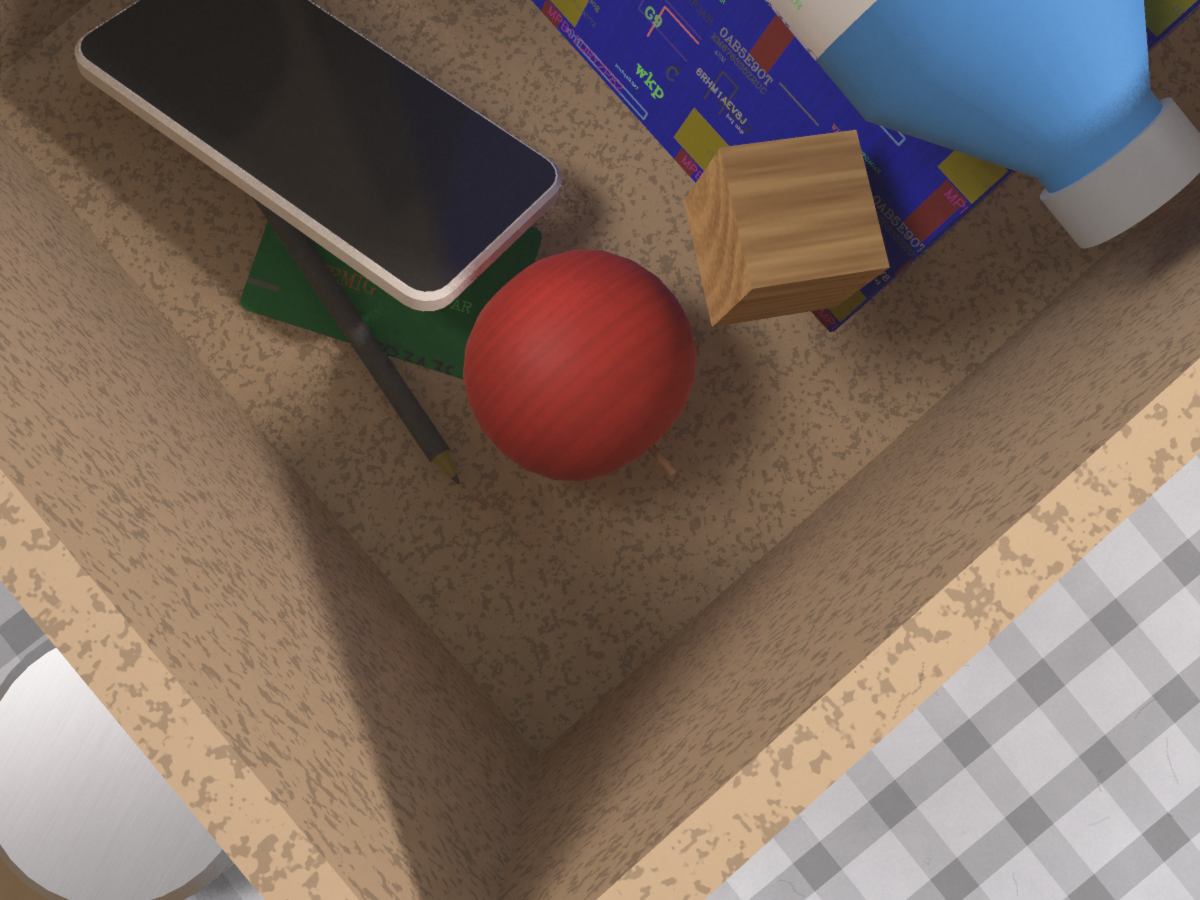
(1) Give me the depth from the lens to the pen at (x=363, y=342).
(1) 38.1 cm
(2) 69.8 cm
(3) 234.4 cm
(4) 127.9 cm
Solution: 1
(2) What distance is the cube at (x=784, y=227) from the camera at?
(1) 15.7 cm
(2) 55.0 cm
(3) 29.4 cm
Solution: 3
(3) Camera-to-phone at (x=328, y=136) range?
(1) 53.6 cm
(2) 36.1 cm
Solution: 2
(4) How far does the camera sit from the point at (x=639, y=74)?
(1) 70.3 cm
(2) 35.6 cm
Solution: 2
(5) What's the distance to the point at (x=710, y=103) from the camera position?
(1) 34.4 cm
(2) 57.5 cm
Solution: 1
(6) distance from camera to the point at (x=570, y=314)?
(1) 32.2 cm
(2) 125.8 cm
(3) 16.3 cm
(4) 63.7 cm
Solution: 1
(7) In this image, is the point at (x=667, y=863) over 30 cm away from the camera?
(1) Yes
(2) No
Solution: 2
